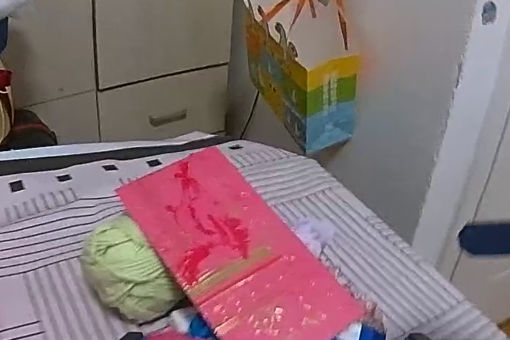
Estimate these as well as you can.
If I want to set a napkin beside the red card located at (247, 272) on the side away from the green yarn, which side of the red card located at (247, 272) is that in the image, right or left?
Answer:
right
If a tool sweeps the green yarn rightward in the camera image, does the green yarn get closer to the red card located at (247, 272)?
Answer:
yes
